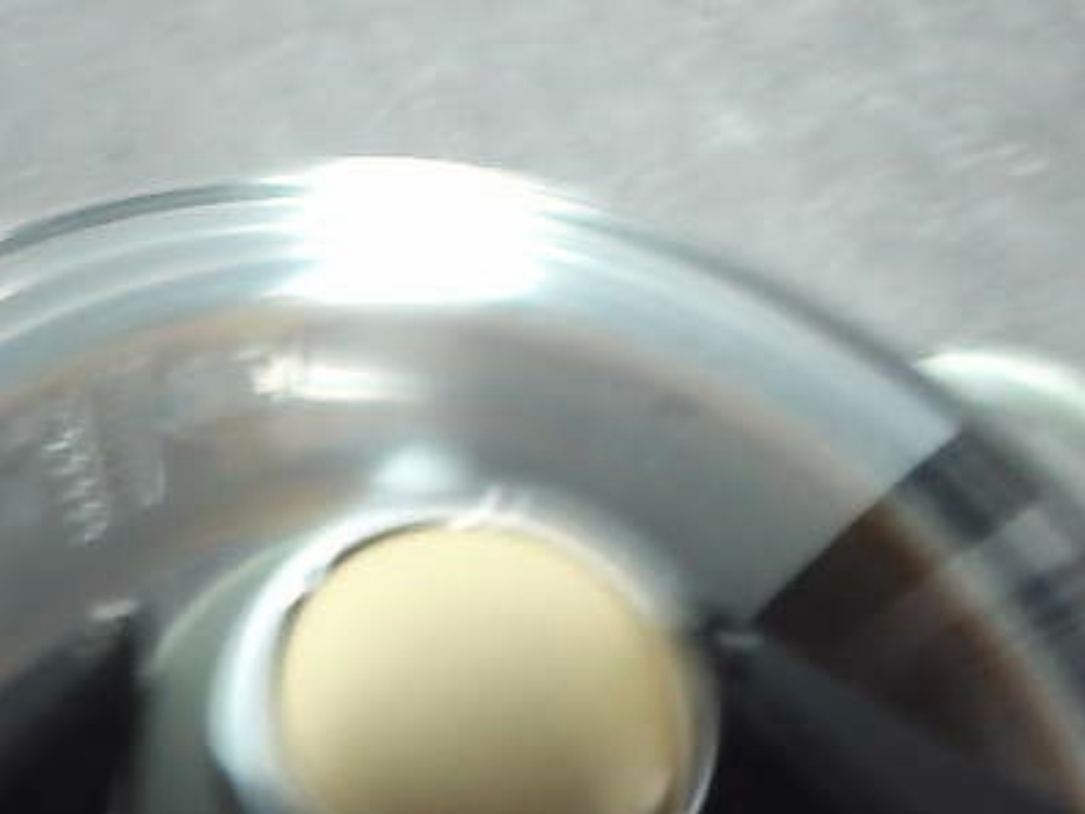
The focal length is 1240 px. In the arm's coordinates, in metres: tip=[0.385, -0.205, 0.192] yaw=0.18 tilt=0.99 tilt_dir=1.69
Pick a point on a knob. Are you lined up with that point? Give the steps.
Knob: pixel (472, 708)
Spot straight below the gripper: (411, 647)
Error right in the image ≈ 0.004 m
Error up in the image ≈ -0.013 m
Image right, in the arm's axes = (cos(yaw), sin(yaw)) = (cos(0.18), sin(0.18)) = (0.984, 0.179)
Image up, in the arm's axes = (-sin(yaw), cos(yaw)) = (-0.179, 0.984)
Move = error right × image right + error up × image up = 0.004 × (0.984, 0.179) + (-0.013) × (-0.179, 0.984) = (0.006, -0.012) m
New position = tip + move = (0.385, -0.205) + (0.006, -0.012) = (0.391, -0.217) m
Length of the move = √(0.006² + (-0.012)²) = 0.013 m
Lined up (within 0.02 m)? 0.013 < 0.02, so yes
